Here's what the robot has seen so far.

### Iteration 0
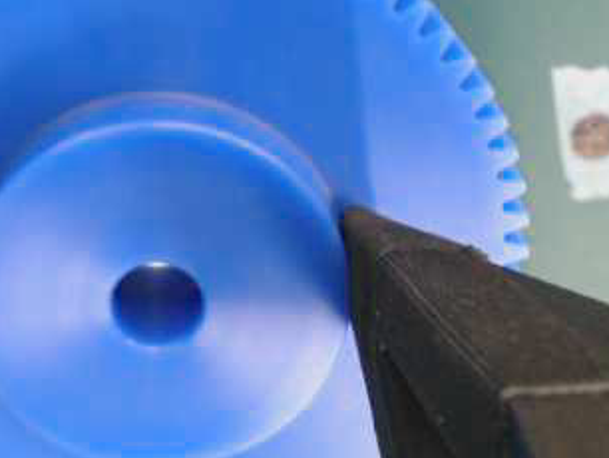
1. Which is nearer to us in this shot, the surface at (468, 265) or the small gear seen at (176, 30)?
surface at (468, 265)
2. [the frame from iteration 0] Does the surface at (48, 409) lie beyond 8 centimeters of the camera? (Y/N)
Y.

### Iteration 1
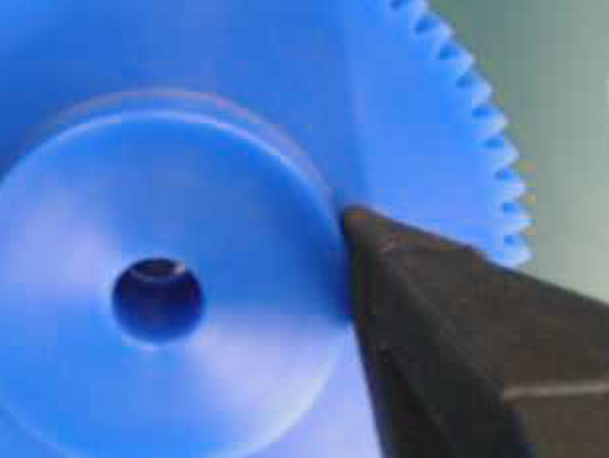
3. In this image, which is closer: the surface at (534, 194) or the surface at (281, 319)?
surface at (281, 319)
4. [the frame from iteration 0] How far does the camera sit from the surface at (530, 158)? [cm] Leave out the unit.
31.2

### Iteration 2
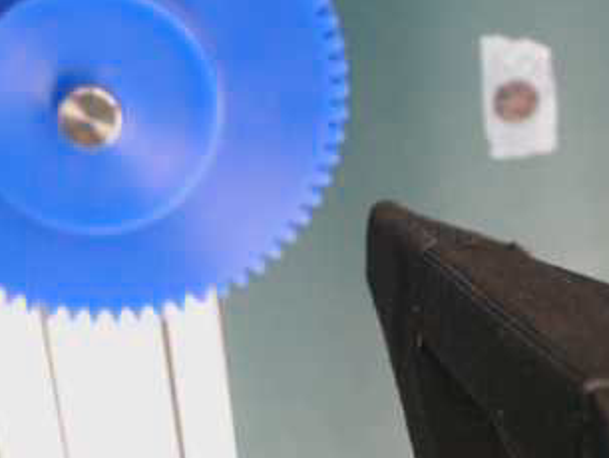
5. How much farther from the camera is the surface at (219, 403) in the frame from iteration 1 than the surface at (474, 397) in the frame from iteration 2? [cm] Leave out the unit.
2.4
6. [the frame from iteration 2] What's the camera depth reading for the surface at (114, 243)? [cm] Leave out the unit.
21.1
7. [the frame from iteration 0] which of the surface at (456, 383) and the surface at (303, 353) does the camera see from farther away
surface at (303, 353)
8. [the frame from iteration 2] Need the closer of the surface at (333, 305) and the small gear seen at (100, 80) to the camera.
small gear seen at (100, 80)
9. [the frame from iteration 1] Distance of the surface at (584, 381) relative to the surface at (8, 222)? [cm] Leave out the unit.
7.4
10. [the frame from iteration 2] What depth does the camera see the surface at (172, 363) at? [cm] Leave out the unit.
35.2
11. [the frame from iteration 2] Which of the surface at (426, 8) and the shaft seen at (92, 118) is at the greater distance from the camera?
surface at (426, 8)
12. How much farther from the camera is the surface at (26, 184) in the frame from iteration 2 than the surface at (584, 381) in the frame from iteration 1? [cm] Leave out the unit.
9.8
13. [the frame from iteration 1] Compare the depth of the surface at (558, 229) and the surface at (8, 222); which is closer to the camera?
surface at (8, 222)
